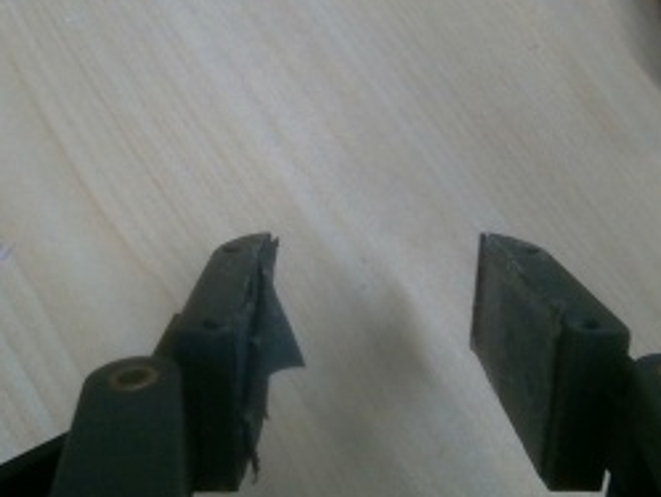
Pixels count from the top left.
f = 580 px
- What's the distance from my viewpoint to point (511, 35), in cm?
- roughly 15.4 cm
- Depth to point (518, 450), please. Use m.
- roughly 0.134 m
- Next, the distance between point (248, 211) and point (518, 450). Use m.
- roughly 0.083 m
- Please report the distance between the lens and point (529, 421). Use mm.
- roughly 80 mm
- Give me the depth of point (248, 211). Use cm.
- roughly 13.3 cm
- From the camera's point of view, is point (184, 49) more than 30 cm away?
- no
